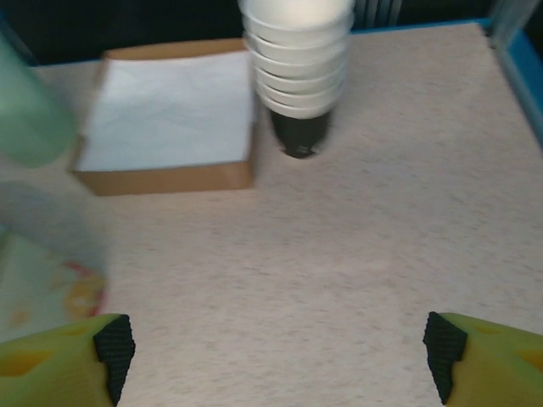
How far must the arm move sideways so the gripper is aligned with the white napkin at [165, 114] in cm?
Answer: 13.9 to the left
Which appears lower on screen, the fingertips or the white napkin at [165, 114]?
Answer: the fingertips
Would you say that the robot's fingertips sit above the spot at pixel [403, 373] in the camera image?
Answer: yes
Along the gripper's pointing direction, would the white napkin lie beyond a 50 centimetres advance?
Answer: no
